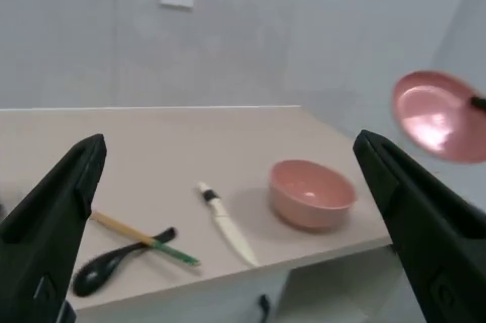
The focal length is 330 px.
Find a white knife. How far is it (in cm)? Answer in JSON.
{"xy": [225, 223], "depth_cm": 52.5}
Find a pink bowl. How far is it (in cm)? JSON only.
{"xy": [311, 191], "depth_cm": 61.9}
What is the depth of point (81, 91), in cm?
83.1
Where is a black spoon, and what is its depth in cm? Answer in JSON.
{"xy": [111, 266], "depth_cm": 40.3}
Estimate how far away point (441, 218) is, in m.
0.09
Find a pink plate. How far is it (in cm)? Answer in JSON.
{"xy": [446, 116], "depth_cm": 51.4}
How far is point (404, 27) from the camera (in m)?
1.12
